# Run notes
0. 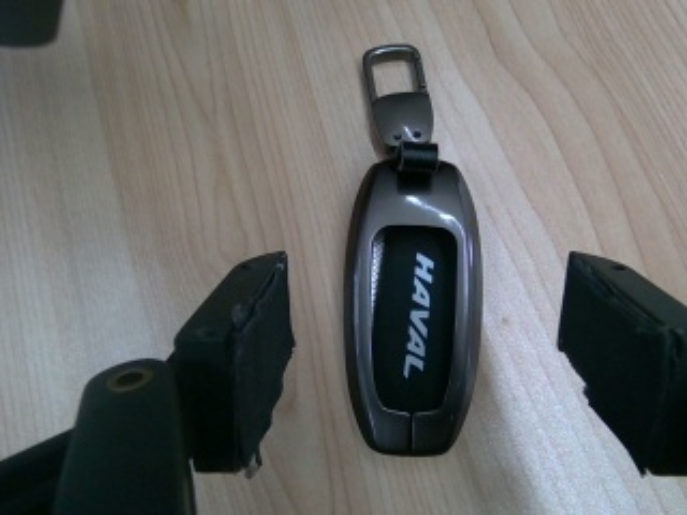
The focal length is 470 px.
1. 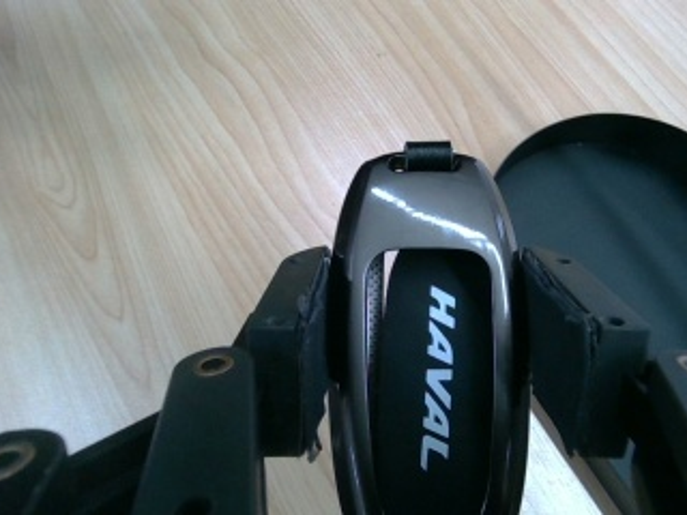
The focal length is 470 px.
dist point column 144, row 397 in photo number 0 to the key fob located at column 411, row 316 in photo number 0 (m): 0.089
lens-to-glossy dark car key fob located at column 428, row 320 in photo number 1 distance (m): 0.089
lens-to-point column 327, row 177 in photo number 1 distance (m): 0.275
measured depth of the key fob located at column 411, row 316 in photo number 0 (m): 0.141
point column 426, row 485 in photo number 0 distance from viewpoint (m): 0.139
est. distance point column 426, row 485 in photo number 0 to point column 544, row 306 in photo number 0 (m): 0.068
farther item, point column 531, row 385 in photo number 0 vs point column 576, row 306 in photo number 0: point column 531, row 385 in photo number 0
